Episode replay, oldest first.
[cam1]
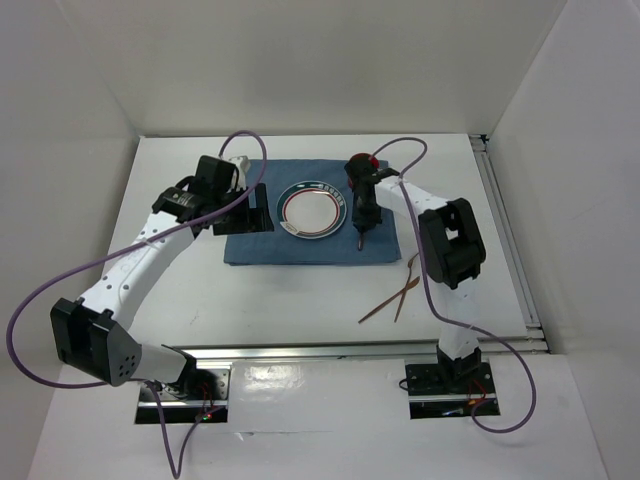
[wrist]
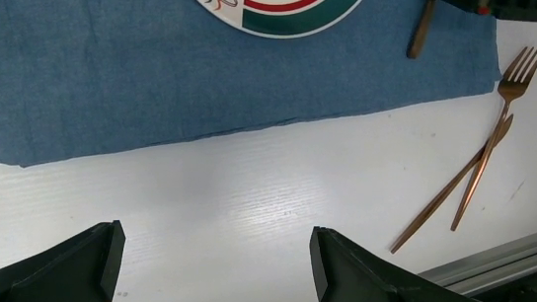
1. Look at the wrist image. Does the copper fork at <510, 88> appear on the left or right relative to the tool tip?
Right.
